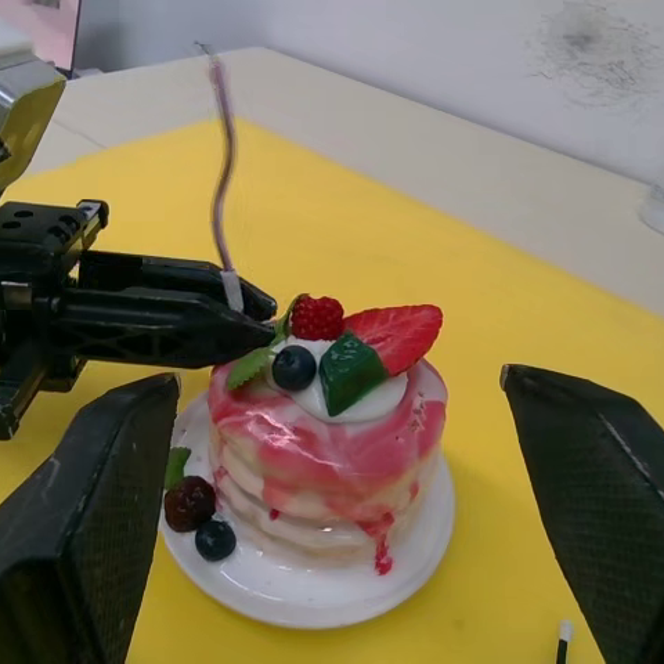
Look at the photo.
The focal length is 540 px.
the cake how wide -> 7.4cm
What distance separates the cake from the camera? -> 16.8cm
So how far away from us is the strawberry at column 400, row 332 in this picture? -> 18.3cm
